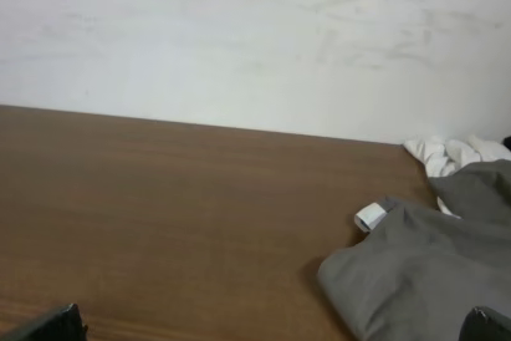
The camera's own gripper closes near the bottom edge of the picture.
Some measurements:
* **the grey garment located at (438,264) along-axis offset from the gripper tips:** 177 mm
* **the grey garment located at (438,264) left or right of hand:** right
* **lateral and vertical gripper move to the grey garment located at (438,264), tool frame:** right: 123 mm; down: 113 mm
